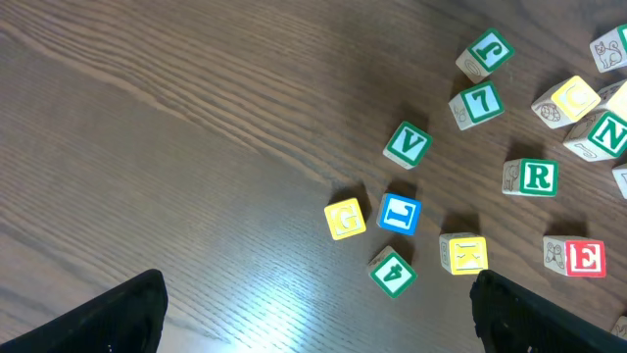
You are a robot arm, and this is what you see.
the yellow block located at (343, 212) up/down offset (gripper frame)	down 8 centimetres
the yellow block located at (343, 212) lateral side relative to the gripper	right
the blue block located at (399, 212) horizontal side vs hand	right
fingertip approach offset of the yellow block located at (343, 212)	16 centimetres
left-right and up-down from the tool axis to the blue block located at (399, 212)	right 7 centimetres, down 7 centimetres
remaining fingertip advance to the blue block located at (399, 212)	16 centimetres
